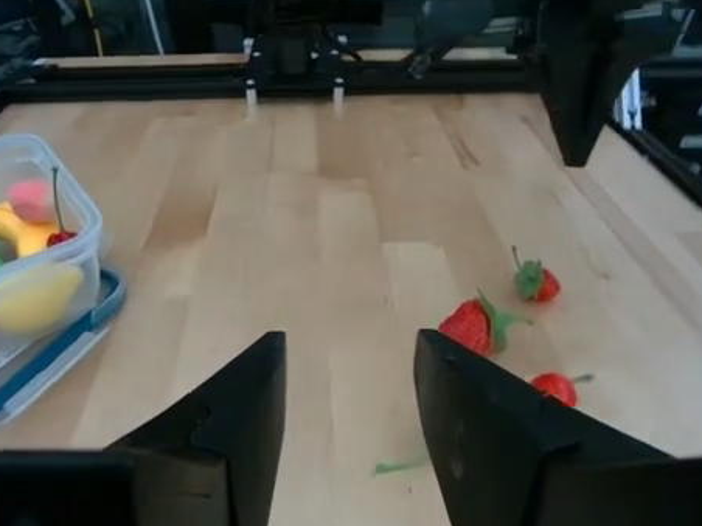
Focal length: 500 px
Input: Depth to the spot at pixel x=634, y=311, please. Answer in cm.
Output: The depth is 34.9 cm.
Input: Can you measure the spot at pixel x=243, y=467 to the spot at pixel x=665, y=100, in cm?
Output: Roughly 75.6 cm.
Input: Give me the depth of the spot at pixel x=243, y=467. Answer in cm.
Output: Looks like 6.7 cm.
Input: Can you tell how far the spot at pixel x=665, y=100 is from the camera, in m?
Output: I'd say 0.662 m.
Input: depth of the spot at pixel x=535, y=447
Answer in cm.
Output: Its depth is about 6.3 cm.
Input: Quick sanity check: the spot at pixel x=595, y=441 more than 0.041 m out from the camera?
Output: Yes
